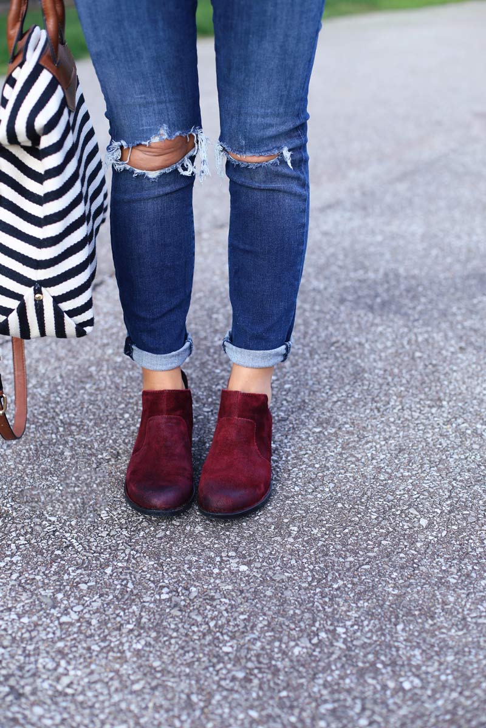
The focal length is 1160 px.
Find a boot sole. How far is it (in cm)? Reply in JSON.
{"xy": [237, 512], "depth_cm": 162.0}
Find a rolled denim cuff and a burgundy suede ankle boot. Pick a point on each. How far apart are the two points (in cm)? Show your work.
Rolled denim cuff: at (256, 354), depth: about 170.3 cm
Burgundy suede ankle boot: at (163, 454), depth: about 167.2 cm
Offset across the image: about 19.7 cm
Depth offset = 170.3 - 167.2 = 3.1 cm
Straight-line distance = sqrt(offset across the image^2 + depth offset^2) = sqrt(19.7^2 + 3.1^2) = 19.9 cm
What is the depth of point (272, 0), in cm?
146.6
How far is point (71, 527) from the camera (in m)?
1.630
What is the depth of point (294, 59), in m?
1.510
